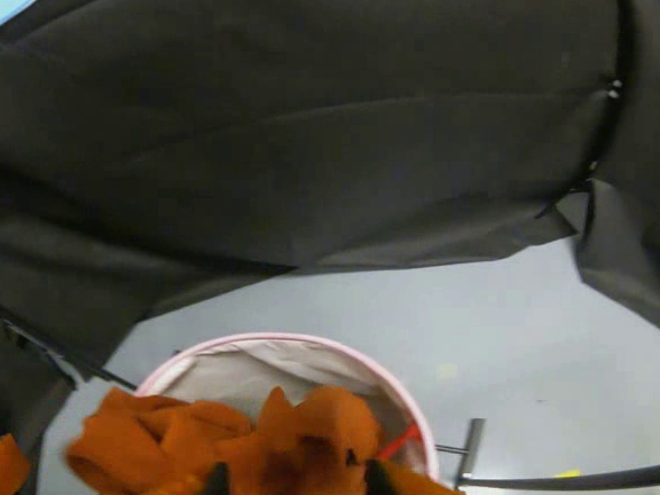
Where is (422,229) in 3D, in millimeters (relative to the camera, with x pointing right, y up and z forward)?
(236, 56, 922)

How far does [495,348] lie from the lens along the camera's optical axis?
851 millimetres

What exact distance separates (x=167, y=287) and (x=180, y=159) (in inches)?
19.88

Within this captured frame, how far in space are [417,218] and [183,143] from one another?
56.2cm

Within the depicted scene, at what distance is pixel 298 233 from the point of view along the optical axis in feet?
2.65

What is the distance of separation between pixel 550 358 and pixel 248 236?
33.27 inches

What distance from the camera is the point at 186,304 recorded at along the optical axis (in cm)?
103.6

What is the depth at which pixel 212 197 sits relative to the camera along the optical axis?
672mm

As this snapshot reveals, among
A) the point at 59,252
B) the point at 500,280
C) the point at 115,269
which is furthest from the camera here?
the point at 500,280

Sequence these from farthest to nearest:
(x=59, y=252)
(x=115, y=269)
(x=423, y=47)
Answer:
(x=115, y=269) > (x=59, y=252) > (x=423, y=47)

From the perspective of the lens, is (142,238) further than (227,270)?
No

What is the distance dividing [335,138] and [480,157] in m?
0.34

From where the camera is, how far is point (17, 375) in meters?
0.75

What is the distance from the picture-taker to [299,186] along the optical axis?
0.70 metres

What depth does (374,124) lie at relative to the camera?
61.9 cm

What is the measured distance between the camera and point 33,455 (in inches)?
32.26

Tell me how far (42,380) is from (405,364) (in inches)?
44.21

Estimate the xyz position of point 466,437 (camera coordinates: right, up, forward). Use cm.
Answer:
(35.0, -50.0, 73.4)

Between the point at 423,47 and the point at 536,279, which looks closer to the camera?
the point at 423,47

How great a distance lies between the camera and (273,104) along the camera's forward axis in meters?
0.55

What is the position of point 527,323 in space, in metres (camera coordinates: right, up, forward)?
(0.543, -0.208, 0.875)

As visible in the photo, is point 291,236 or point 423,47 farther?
point 291,236

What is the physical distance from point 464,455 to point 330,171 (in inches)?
30.53
